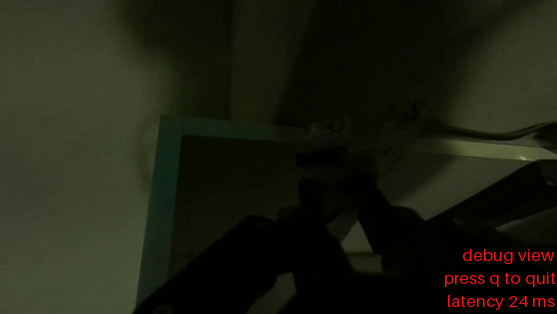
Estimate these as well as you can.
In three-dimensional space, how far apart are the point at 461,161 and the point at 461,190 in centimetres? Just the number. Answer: 6.9
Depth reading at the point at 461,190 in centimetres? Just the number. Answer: 30.5
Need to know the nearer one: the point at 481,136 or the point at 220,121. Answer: point at 220,121
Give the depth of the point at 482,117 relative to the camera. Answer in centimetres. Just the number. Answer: 22.4
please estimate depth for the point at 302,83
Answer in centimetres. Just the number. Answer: 18.6
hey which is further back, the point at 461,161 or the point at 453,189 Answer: point at 453,189
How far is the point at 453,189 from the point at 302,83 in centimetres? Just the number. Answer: 20.1
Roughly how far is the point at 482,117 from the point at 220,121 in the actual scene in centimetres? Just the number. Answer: 18.1
